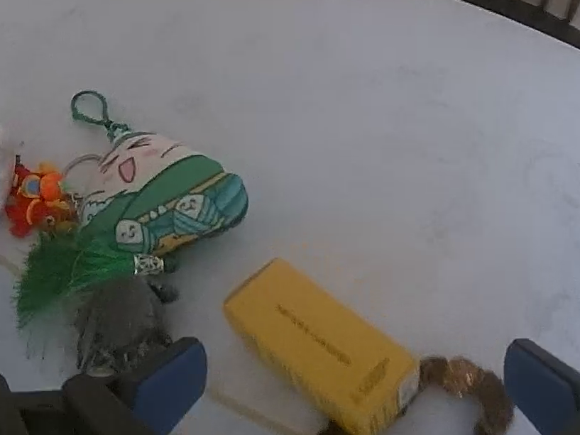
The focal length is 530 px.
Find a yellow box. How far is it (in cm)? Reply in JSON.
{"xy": [360, 377], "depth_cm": 17.2}
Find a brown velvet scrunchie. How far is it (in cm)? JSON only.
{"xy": [458, 377], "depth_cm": 20.1}
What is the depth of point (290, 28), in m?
0.323
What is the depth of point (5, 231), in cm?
23.3
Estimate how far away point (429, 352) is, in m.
0.219
